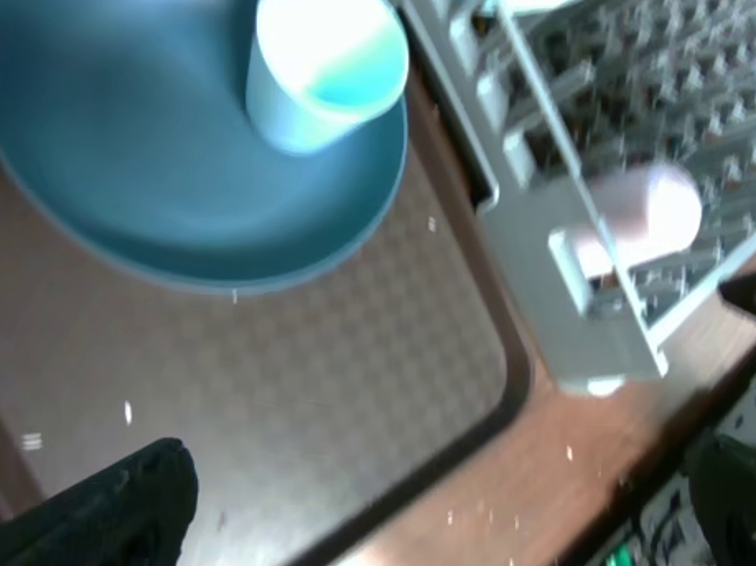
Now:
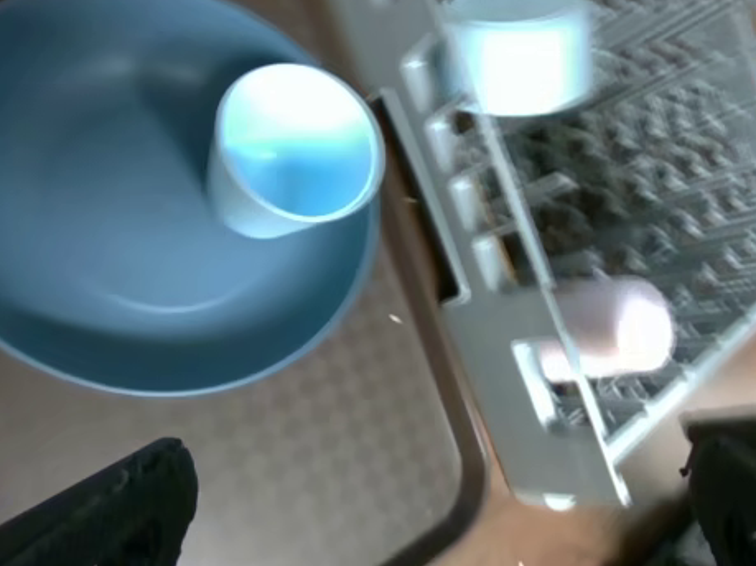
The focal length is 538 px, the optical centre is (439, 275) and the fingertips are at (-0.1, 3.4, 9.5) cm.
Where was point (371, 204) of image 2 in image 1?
[402, 109]
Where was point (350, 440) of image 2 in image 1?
[400, 338]
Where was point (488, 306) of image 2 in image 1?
[520, 202]
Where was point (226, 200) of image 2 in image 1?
[265, 112]
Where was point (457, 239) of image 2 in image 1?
[484, 141]
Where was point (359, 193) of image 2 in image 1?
[393, 89]
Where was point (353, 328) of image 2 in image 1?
[393, 235]
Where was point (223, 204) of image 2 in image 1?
[262, 118]
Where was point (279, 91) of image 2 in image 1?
out of view
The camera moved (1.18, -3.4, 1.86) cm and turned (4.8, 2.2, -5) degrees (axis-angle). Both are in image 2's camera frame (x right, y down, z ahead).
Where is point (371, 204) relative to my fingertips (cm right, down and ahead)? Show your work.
Match in image 1: (402, 109)
Lens distortion: small
Without the rotation = (402, 109) rotated by (-4.8, -2.2, 5) degrees = (395, 153)
Parallax in y = 153 − 204 = -51 px
Pixels from centre = 153 − 275 = -122 px
Depth = (focal length × move down − pixels from centre × move ahead) ÷ parallax = (538 × (-3.4) − (-122) × 1.86) ÷ (-51) = (-1829.2 − (-226.92)) ÷ (-51) = -1602.28 ÷ (-51) = 31.4 cm
Right of the camera = (x − centre x) × depth ÷ focal length = (371 − 439) × 31.4 ÷ 538 = -4.0 cm
Down from the camera = (y − centre y) × depth ÷ focal length = (204 − 275) × 31.4 ÷ 538 = -4.1 cm
From the fingertips = (right, down, depth) − fingertips = (-4.0, -4.1, 31.4) − (-0.1, 3.4, 9.5) = (-3.9, -7.5, 21.9) cm
Between the fingers? no
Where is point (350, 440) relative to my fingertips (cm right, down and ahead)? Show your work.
Match in image 1: (400, 338)
Lens distortion: small
Without the rotation = (400, 338) rotated by (-4.8, -2.2, 5) degrees = (371, 380)
Parallax in y = 380 − 440 = -60 px
Pixels from centre = 380 − 275 = 105 px
Depth = (focal length × move down − pixels from centre × move ahead) ÷ parallax = (538 × (-3.4) − 105 × 1.86) ÷ (-60) = (-1829.2 − 195.3) ÷ (-60) = -2024.5 ÷ (-60) = 33.7 cm
Right of the camera = (x − centre x) × depth ÷ focal length = (350 − 439) × 33.7 ÷ 538 = -5.6 cm
Down from the camera = (y − centre y) × depth ÷ focal length = (440 − 275) × 33.7 ÷ 538 = 10.3 cm
From the fingertips = (right, down, depth) − fingertips = (-5.6, 10.3, 33.7) − (-0.1, 3.4, 9.5) = (-5.5, 6.9, 24.2) cm
Between the fingers? no
